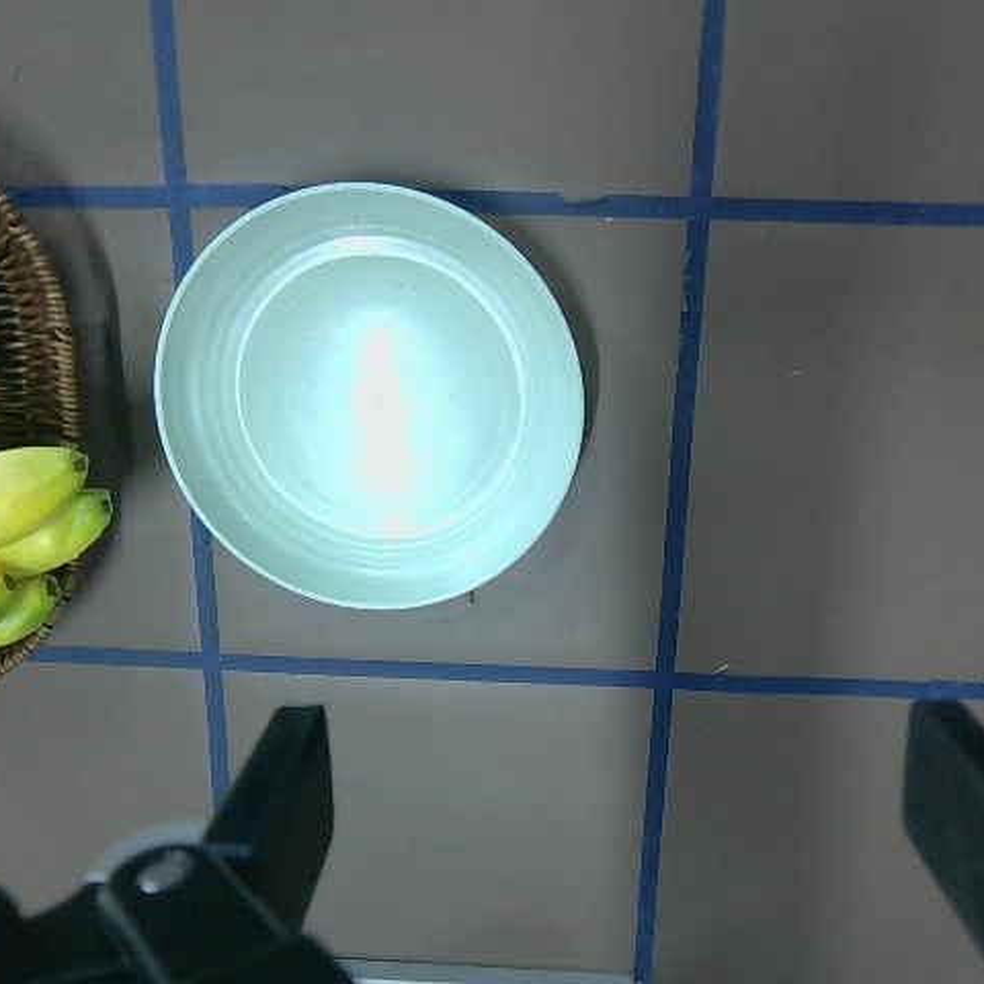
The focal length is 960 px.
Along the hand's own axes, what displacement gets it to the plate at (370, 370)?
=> Move 10 cm left, 3 cm up and 31 cm forward.
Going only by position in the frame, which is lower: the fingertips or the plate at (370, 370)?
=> In the frame, the fingertips appear lower than the plate at (370, 370).
